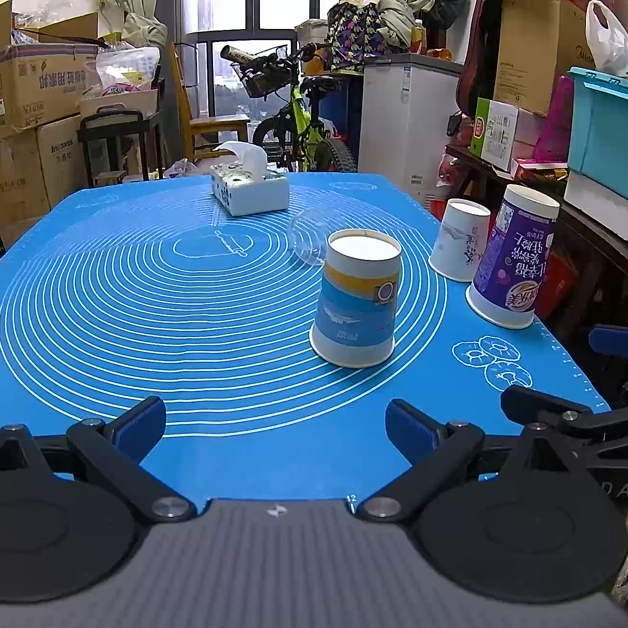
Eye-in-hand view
Can you see whether the tall purple cup at (512,258) or the white cabinet at (405,116) is farther from the camera?
=> white cabinet
To grasp the blue-and-yellow paper cup at (355,302), what opening width is needed (millimetres)?
=> 55
Please tell me whether the blue mat at (132,299) or the blue-and-yellow paper cup at (355,302) is farther from the camera.
=> blue mat
Which of the tissue box at (249,191) and the small white cup at (460,240) is at the greater distance from the camera?
=> tissue box
How much does the blue-and-yellow paper cup at (355,302) measure along its longest side (millimetres)?
=> 102
